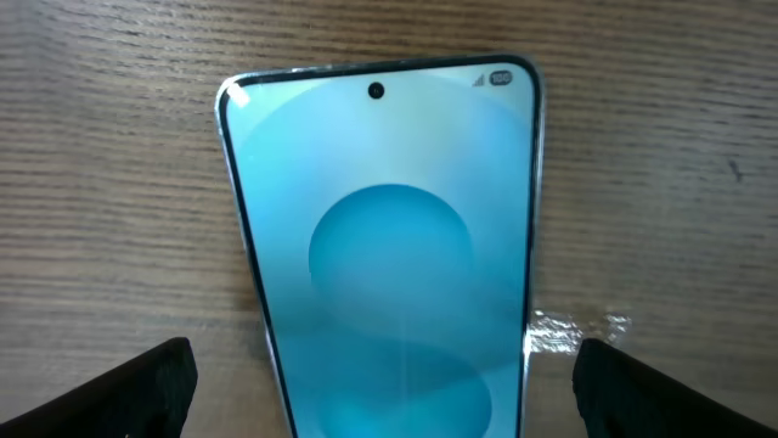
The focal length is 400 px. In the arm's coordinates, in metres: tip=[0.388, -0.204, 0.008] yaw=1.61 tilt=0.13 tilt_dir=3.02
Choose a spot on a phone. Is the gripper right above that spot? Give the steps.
Phone: pixel (384, 151)
Where the gripper would land: (385, 337)
Offset right in the picture ≈ -0.001 m
Offset up in the picture ≈ 0.049 m
Picture right, in the arm's axes = (cos(yaw), sin(yaw)) = (cos(1.61), sin(1.61)) = (-0.039, 0.999)
Picture up, in the arm's axes = (-sin(yaw), cos(yaw)) = (-0.999, -0.039)
Move = offset right · picture right + offset up · picture up = -0.001 · (-0.039, 0.999) + 0.049 · (-0.999, -0.039) = (-0.049, -0.003) m
Target = tip + move = (0.388, -0.204) + (-0.049, -0.003) = (0.339, -0.207) m
Distance to move = √((-0.049)² + (-0.003)²) = 0.049 m
Lined up (within 0.02 m)? 0.049 ≥ 0.02, so no
